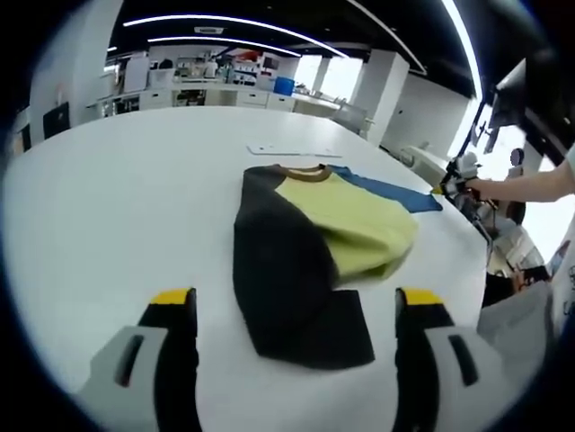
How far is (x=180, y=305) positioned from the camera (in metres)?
0.07

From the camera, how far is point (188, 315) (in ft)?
0.24

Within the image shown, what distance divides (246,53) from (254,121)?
643.7 centimetres

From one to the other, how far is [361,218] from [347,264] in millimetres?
112

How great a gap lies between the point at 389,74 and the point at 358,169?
421.2cm

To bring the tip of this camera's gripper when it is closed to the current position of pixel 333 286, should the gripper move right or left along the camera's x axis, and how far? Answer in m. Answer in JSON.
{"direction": "right", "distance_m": 0.048}

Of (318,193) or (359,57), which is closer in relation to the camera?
(318,193)

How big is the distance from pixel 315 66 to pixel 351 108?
14.199 ft

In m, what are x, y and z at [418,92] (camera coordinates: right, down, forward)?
(3.205, -3.081, 3.391)

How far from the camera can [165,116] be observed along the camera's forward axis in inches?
21.11

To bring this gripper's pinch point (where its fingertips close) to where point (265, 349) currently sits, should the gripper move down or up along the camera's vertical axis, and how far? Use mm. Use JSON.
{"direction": "down", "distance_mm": 63}

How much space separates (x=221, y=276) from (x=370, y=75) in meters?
4.89

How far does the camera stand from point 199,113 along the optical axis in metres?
0.62

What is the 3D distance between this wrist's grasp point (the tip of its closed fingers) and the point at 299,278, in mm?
51

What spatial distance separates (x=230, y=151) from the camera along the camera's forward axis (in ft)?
1.32

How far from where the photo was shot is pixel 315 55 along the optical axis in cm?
513.7

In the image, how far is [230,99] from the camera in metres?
2.06

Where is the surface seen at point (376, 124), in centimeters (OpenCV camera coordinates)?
(192.6, -202.5, 381.1)

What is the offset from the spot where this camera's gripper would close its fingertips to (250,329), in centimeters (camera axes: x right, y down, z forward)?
(-3.5, 4.9, 0.8)

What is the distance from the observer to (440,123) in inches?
126.14

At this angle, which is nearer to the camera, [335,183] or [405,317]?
[405,317]

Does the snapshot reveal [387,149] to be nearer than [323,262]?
No

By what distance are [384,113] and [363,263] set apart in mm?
4643

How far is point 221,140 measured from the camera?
43.9cm

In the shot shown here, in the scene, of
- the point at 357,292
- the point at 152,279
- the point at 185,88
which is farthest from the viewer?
the point at 185,88

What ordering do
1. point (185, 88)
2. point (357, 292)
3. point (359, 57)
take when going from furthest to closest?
point (359, 57) > point (185, 88) > point (357, 292)

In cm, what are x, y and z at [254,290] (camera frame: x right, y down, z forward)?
(-3.6, 7.1, 15.6)
